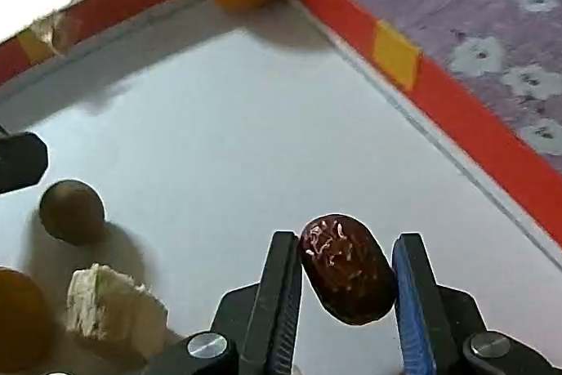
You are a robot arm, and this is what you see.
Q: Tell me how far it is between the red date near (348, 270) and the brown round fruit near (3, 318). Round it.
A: 4 in
